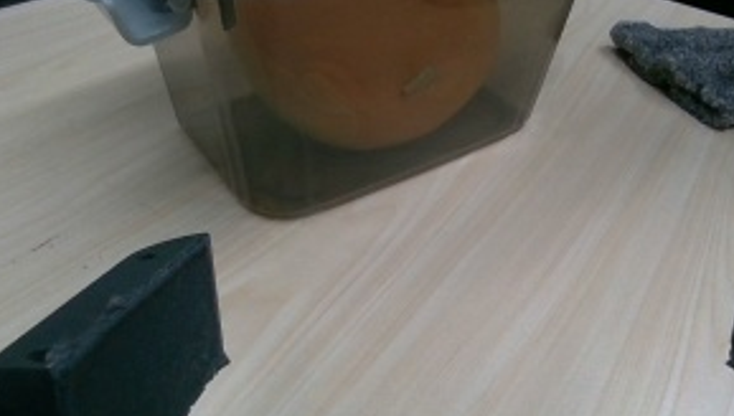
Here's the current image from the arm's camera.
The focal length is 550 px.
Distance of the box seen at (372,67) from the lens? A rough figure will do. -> ~24 cm
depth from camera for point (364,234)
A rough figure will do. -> ~28 cm
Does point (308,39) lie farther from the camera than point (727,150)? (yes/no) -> no
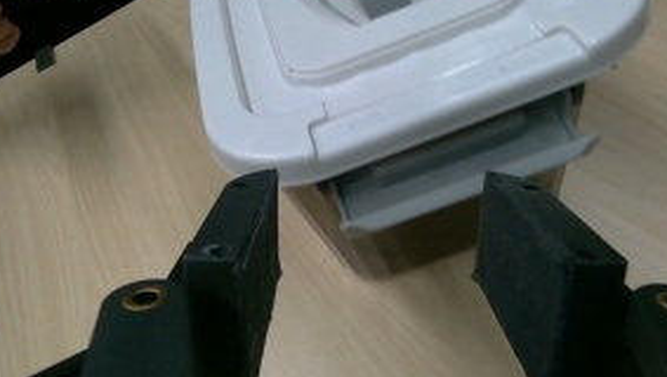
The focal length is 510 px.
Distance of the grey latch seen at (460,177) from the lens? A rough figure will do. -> ~18 cm
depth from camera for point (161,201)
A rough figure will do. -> ~37 cm
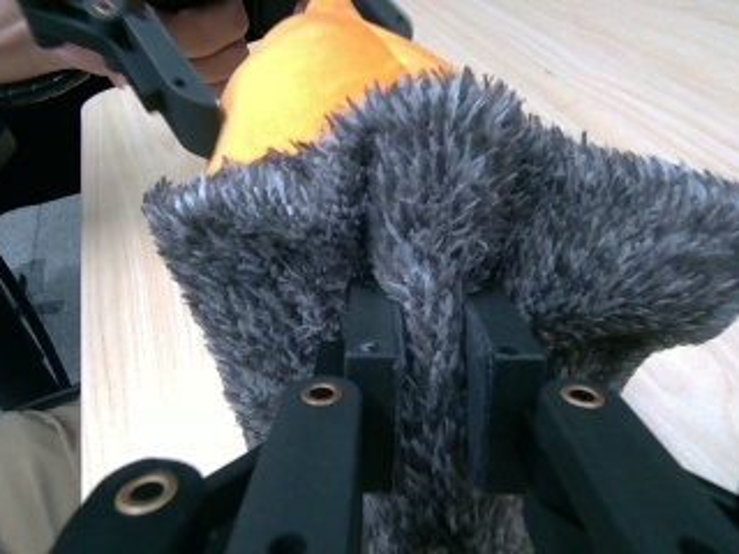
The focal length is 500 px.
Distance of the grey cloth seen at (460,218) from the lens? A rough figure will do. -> ~8 cm
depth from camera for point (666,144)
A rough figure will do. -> ~29 cm
